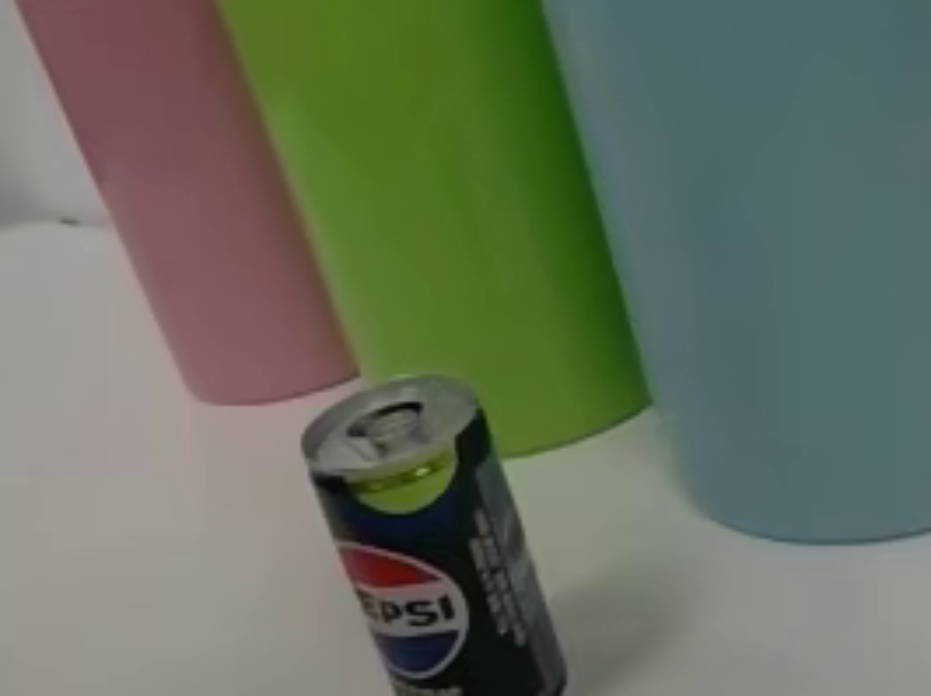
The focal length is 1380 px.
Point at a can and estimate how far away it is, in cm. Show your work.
Pixel: (435, 561)
Opposite edges: (355, 595), (522, 534)
Apparent span = √((522 - 355)² + (595 - 534)²) = 178 px
True span ≈ 5.1 cm
Depth = focal length × true span / apparent span = 1380 × 5.1 / 178 = 39.5 cm
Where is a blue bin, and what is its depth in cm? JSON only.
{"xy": [817, 159], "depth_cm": 40.3}
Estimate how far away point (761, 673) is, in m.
0.417
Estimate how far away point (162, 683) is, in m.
0.491
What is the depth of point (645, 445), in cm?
56.0
